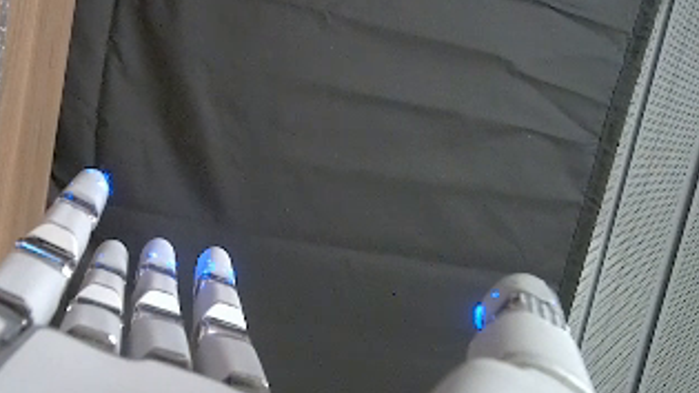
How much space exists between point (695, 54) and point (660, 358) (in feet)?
2.374

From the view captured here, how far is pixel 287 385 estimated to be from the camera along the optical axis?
0.699m

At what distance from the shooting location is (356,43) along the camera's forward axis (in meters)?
0.706

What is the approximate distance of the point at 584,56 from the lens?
0.844m

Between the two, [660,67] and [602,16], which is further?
[660,67]

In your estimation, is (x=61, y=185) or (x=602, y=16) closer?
(x=61, y=185)

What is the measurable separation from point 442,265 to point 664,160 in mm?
1040

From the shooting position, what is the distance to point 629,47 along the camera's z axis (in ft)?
2.858

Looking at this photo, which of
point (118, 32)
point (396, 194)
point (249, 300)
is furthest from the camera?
point (396, 194)

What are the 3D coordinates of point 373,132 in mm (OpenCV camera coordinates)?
(25, -80, 725)

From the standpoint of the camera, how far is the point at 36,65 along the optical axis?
0.419m

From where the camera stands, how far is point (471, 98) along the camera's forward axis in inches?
30.70

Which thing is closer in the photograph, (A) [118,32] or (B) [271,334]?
(A) [118,32]

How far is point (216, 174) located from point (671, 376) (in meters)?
1.309

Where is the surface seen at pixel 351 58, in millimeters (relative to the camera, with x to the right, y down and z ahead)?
(-5, -169, 705)

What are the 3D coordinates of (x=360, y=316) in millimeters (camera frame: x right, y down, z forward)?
(11, 163, 737)

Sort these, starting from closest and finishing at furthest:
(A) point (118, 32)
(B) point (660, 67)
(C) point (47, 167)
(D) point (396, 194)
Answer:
(C) point (47, 167), (A) point (118, 32), (D) point (396, 194), (B) point (660, 67)

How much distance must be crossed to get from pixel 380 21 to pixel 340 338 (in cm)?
40.9

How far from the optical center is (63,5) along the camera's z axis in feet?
1.606

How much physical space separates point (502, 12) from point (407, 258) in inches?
13.34

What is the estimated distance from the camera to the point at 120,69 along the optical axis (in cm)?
58.8

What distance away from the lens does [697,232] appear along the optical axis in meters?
1.516

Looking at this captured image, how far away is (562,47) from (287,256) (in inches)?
18.86
